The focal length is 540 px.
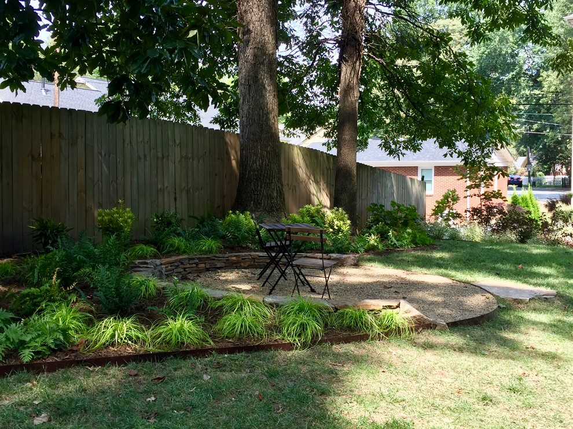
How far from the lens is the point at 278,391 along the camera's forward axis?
355 centimetres

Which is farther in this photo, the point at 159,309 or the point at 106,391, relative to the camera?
the point at 159,309

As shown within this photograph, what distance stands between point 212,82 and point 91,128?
292cm

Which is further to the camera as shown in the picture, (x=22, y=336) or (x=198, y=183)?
(x=198, y=183)

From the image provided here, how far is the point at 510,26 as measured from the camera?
44.1 feet

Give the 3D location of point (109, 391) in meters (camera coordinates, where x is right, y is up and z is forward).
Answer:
(-1.12, -1.12, 3.42)

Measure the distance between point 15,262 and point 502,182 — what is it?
28153 mm

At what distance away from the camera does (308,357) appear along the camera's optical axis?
4254mm

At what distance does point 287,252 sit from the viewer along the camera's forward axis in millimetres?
6289

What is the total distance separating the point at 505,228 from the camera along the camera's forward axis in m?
14.0

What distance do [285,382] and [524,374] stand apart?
1.81 m

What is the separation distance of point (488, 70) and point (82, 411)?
54.6 m

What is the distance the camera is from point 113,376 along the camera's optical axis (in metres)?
3.70

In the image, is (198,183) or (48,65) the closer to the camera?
(48,65)

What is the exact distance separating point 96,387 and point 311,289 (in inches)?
128

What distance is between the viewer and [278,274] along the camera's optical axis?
25.3 feet

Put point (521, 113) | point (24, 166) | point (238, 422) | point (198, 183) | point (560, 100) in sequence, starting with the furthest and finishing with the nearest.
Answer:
point (521, 113)
point (560, 100)
point (198, 183)
point (24, 166)
point (238, 422)

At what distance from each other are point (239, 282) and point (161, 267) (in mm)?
1013

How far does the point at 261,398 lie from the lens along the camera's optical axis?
3.42 metres

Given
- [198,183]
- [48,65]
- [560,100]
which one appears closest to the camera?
[48,65]

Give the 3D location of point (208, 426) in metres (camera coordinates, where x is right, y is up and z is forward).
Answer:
(-0.44, -1.18, 3.02)

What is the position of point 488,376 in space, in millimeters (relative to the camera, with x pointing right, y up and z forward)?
(1481, -1189, 3971)

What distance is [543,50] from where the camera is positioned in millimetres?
51562
